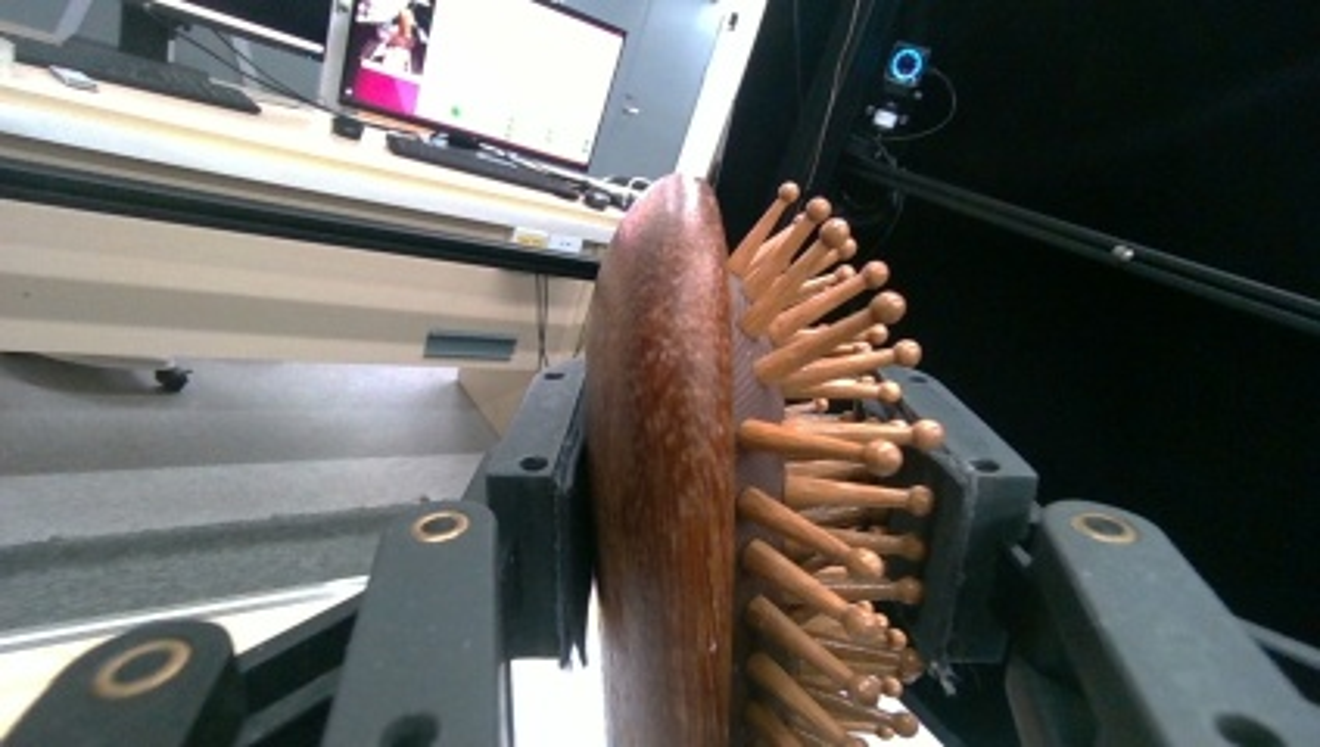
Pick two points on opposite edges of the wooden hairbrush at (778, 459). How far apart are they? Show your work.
True size ≈ 4.0 cm
Endpoints: (589, 459), (901, 459)
Size in the image = 901 - 589 = 312 px
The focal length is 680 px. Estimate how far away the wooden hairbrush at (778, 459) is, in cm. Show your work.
Depth = focal length * true size / size in the image = 680 * 4.0 / 312 = 8.7 cm
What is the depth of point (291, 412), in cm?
175.0
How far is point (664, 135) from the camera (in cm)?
520.6
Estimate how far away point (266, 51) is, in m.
1.546
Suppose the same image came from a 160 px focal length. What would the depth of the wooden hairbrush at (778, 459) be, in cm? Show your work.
Depth = focal length * true size / size in the image = 160 * 4.0 / 312 = 2.1 cm
